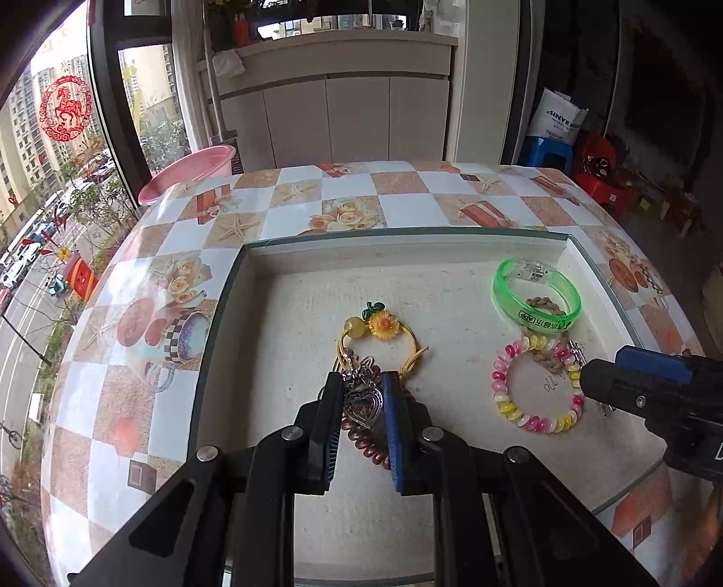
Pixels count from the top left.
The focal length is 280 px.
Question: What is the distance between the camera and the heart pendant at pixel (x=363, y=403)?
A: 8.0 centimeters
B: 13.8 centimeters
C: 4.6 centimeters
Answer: B

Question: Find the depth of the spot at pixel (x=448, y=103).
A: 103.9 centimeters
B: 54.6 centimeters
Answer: A

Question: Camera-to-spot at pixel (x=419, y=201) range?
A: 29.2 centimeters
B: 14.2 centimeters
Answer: A

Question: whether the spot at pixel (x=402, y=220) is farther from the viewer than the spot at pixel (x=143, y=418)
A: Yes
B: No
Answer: A

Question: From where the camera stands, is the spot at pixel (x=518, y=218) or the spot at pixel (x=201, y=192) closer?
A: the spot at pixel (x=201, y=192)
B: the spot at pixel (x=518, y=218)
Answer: B

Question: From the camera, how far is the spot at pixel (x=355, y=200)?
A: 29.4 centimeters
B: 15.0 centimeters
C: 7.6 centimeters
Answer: A

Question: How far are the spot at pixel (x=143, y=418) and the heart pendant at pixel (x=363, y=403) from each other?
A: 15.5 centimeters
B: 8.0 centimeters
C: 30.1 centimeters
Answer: A

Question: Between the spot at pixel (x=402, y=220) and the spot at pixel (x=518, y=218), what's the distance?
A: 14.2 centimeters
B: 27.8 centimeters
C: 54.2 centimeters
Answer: A

